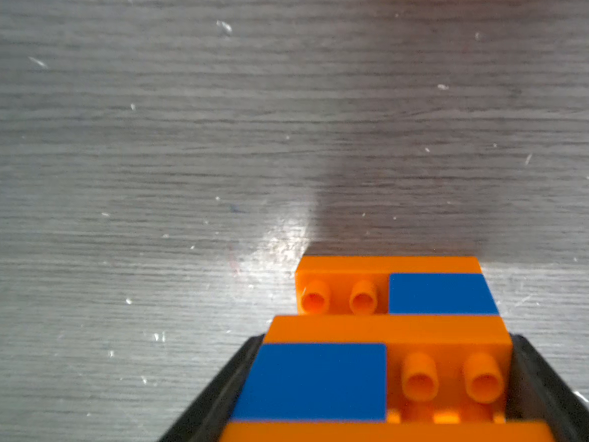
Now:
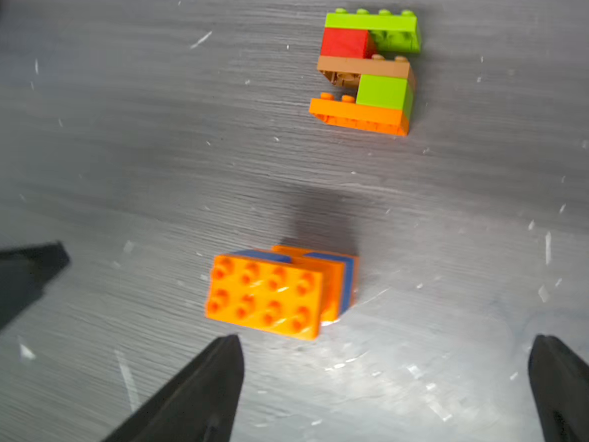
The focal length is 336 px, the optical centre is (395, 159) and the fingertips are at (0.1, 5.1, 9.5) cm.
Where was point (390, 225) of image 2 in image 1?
[535, 186]
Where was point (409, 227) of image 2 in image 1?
[575, 183]
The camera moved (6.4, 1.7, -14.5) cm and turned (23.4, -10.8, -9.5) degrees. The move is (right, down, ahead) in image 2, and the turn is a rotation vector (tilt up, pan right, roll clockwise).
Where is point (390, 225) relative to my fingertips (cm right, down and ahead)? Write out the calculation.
Same point in image 1: (535, 186)
Lens distortion: small
Without the rotation = (535, 186) rotated by (-23.4, 10.8, 9.5) degrees = (626, 388)
Shift in x = 626 - 390 = 236 px
Pixels from centre = 626 - 395 = 231 px
Depth = (focal length · move right - pixels from centre · move ahead) / shift = (336 · 6.4 - 231 · (-14.5)) / 236 = (2150.4 - (-3349.5)) / 236 = 5499.9 / 236 = 23.3 cm
Right of the camera ≈ -0.4 cm
Down from the camera ≈ 4.3 cm
Offset = (right, down, depth) - fingertips = (-0.4, 4.3, 23.3) - (0.1, 5.1, 9.5) = (-0.5, -0.8, 13.8) cm
Between the fingers? no
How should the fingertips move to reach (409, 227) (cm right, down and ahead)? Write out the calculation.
Same point in image 1: (575, 183)
Lens distortion: small
Without the rotation = (575, 183) rotated by (-23.4, 10.8, 9.5) degrees = (684, 397)
Shift in x = 684 - 409 = 275 px
Pixels from centre = 684 - 395 = 289 px
Depth = (focal length · move right - pixels from centre · move ahead) / shift = (336 · 6.4 - 289 · (-14.5)) / 275 = (2150.4 - (-4190.5)) / 275 = 6340.9 / 275 = 23.1 cm
Right of the camera ≈ 1.0 cm
Down from the camera ≈ 4.3 cm
Offset = (right, down, depth) - fingertips = (1.0, 4.3, 23.1) - (0.1, 5.1, 9.5) = (0.9, -0.8, 13.6) cm
Between the fingers? no
